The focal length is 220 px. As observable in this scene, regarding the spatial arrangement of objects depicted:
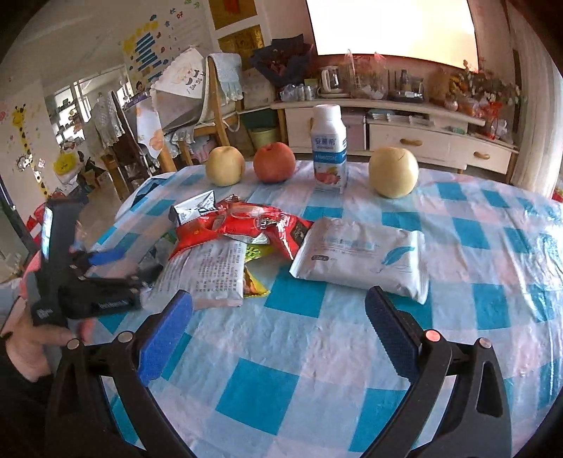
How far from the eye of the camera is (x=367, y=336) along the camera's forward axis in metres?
0.16

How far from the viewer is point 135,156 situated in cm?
119.9

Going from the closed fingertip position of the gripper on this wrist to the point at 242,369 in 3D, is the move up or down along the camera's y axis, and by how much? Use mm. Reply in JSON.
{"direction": "down", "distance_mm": 81}

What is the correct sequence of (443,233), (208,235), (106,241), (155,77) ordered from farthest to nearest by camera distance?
(155,77) > (106,241) > (443,233) > (208,235)

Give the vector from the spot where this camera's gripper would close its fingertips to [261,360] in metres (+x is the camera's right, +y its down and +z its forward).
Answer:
(-0.016, 0.073, 0.028)

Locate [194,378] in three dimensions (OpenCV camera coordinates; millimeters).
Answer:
(-75, 132, 148)

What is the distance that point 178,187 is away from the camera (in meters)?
0.46

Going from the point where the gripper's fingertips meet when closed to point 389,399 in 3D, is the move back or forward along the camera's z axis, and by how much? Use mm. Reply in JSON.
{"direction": "back", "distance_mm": 20}

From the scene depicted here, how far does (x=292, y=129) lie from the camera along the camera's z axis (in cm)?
132.6

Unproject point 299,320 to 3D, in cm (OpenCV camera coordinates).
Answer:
(1.9, 8.1, 18.2)

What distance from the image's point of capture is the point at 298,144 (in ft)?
4.55

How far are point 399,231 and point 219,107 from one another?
4.492 feet

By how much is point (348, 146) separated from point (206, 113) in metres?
0.96

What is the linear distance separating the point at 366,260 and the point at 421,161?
128.4 centimetres

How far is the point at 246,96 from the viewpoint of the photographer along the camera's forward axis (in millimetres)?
1387

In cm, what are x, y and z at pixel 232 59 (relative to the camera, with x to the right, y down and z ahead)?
(-31.6, -117.3, 112.0)

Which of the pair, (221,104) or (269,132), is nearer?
(221,104)

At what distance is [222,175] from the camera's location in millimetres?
381

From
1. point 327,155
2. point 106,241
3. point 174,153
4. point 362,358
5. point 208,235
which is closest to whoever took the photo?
point 362,358

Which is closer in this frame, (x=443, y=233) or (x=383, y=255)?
(x=383, y=255)

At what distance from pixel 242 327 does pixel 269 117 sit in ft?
4.89

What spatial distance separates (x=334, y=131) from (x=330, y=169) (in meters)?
0.06

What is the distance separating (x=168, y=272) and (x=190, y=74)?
1339 millimetres

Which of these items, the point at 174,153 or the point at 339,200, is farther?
the point at 174,153

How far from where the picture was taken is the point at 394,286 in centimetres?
17.1

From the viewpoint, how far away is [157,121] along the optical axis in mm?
1159

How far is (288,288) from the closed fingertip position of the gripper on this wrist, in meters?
0.09
